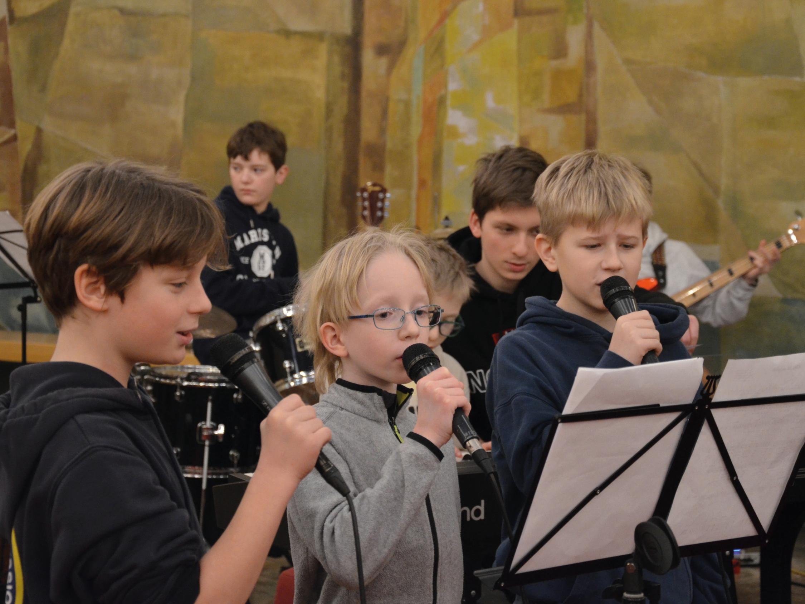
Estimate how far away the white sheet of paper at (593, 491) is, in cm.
261.8
